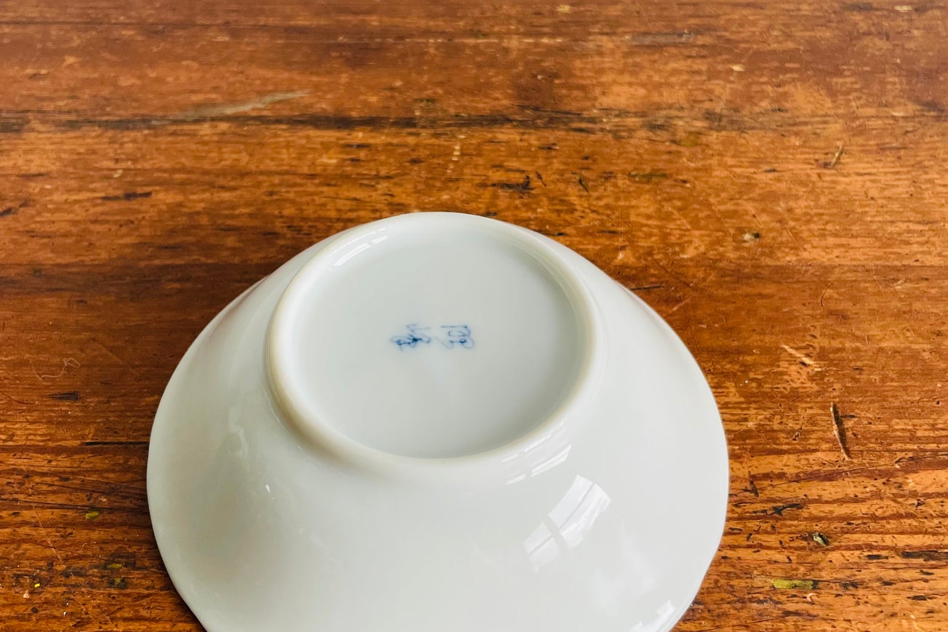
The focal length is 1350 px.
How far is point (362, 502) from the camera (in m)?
0.28
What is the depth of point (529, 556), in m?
0.28
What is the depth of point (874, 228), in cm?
39.4
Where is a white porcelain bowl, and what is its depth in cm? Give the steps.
Pixel: (438, 474)
Edges: (148, 474), (724, 474)
Apparent size = 724 - 148 = 576 px
Real size ≈ 12.3 cm
Depth = focal length × real size / apparent size = 1350 × 12.3 / 576 = 28.8 cm
